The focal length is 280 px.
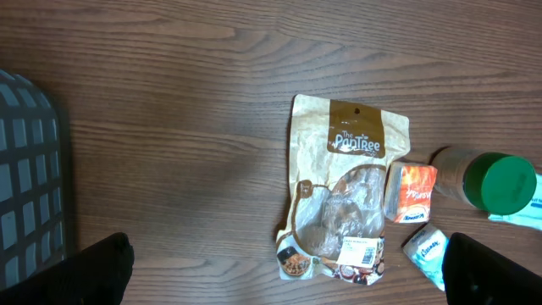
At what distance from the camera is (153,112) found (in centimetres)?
31.7

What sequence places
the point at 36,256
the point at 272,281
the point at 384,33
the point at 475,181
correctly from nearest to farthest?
the point at 36,256
the point at 475,181
the point at 384,33
the point at 272,281

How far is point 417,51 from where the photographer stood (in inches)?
13.54

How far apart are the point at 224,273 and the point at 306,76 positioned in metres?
0.27

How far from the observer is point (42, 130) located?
9.86 inches

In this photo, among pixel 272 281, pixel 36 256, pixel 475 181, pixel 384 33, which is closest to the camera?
pixel 36 256

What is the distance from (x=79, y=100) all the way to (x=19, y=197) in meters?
0.13

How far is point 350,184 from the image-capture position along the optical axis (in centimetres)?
33.2

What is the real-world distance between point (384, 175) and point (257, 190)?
15.6 cm

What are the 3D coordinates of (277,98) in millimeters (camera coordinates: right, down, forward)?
(6, -66, 331)

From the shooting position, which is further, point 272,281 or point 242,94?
point 272,281

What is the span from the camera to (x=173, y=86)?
0.32 metres

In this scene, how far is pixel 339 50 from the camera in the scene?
33.2 cm

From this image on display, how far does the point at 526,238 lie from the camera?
402 mm

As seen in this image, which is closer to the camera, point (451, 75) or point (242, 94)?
point (242, 94)

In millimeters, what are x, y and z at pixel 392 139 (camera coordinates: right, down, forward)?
(146, -17, 334)

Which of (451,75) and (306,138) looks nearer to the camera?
(306,138)

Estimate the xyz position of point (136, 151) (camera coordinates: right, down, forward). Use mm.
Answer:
(-159, -2, 321)

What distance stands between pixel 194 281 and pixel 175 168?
15.0cm

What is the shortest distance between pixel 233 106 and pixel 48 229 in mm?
221

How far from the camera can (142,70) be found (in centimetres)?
31.0

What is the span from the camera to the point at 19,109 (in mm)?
218

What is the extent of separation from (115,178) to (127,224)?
2.27 inches
